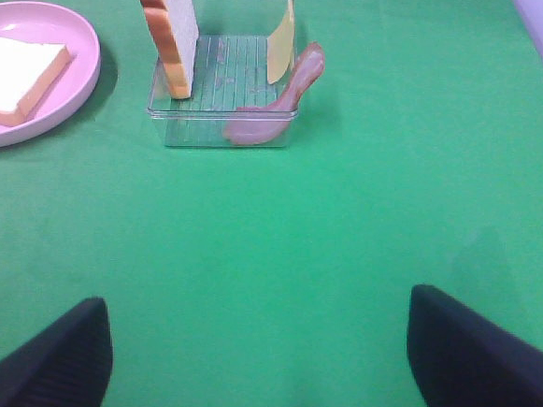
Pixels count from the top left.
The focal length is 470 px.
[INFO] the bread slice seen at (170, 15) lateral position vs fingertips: left: 0.06 m
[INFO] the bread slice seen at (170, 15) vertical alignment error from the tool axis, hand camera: up: 0.08 m
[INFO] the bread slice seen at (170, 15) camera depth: 0.40 m
